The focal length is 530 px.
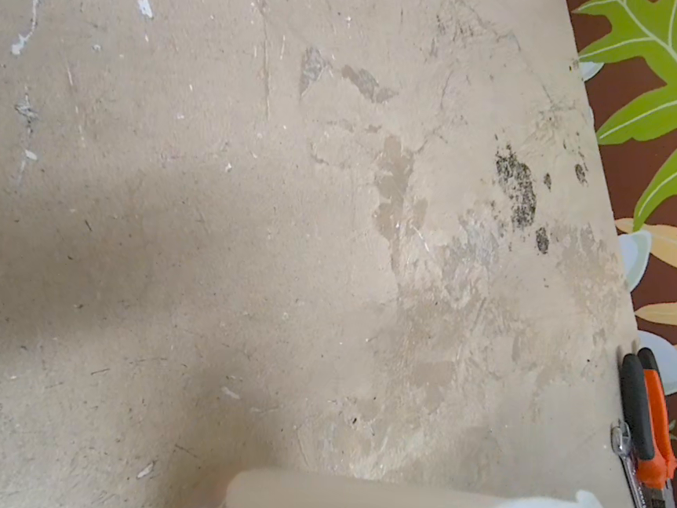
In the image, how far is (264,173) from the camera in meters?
0.249

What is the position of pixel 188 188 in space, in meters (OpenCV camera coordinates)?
(-0.063, -0.024, 0.222)

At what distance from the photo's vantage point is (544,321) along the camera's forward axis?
393 mm

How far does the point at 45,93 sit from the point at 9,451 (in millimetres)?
117

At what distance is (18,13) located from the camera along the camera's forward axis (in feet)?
0.629

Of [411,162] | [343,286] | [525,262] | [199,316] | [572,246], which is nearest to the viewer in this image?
[199,316]

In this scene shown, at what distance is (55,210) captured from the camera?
185 mm

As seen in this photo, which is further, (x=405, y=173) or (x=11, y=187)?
(x=405, y=173)

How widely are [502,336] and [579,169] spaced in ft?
0.628

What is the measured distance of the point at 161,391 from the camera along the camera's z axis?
0.196 m

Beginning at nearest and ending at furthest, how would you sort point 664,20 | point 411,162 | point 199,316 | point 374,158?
point 199,316 < point 374,158 < point 411,162 < point 664,20

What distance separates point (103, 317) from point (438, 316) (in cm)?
19.2

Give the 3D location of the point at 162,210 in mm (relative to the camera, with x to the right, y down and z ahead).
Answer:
(-71, -15, 212)

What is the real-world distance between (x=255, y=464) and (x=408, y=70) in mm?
234

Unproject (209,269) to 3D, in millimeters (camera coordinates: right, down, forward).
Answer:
(-54, 7, 220)

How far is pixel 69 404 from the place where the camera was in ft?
0.570

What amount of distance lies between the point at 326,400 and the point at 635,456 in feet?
1.134

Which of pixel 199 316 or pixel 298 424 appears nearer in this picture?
pixel 199 316

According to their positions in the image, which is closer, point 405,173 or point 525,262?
point 405,173

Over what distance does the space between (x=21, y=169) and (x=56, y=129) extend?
19 mm

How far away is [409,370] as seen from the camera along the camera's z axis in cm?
28.9

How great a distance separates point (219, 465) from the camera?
0.205 m

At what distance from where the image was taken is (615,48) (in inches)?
21.99
